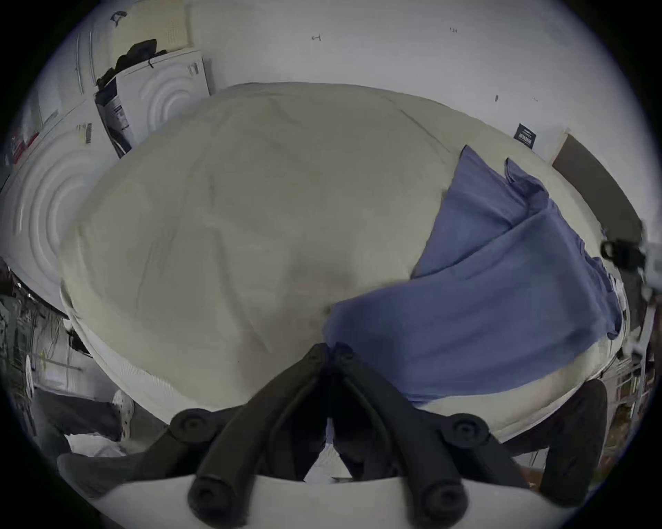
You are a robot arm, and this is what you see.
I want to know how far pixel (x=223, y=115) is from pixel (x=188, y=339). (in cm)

approx 51.8 cm

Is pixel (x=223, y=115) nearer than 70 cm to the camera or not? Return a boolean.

True

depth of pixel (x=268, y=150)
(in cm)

Its depth is about 23.6 cm.

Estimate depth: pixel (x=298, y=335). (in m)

Estimated at 0.125 m.

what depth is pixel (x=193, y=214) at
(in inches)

About 6.9 in.

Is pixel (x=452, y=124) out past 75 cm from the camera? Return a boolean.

False

